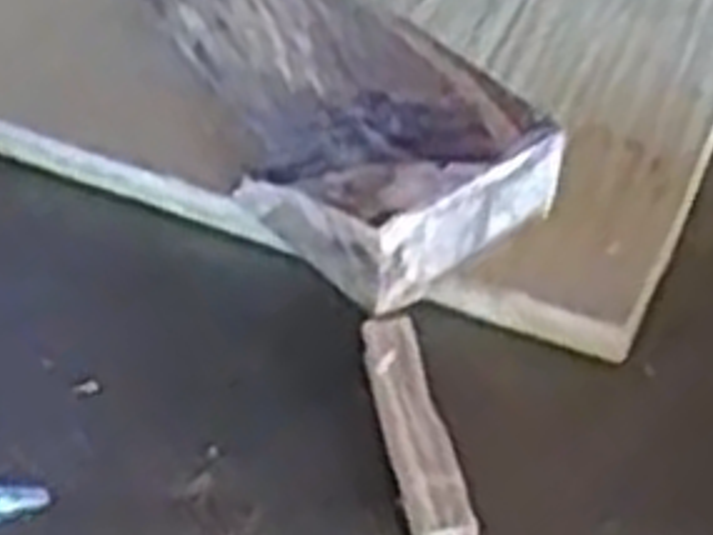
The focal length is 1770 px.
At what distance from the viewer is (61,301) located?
44.7cm

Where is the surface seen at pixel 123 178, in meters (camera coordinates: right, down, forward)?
(-0.061, -0.023, 0.462)

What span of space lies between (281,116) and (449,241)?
7.0cm

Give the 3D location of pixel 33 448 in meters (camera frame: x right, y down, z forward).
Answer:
(-0.074, 0.042, 0.408)

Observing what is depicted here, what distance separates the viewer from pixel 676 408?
0.432 meters

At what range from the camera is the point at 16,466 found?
40.2cm

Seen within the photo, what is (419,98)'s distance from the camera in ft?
1.477

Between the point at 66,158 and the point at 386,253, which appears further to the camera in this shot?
the point at 66,158

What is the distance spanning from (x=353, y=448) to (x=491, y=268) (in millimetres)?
61

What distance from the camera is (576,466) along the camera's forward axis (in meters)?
0.418

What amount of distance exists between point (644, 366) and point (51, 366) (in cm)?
14.5

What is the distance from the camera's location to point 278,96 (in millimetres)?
474

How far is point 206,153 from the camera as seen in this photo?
0.484 meters

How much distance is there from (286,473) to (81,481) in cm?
4.7

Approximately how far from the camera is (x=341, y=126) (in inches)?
17.98

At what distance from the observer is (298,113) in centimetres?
46.7

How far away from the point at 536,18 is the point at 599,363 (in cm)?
12.5

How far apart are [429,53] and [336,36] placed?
28 mm

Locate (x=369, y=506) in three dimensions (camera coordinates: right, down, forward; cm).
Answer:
(0.3, 5.4, 40.3)
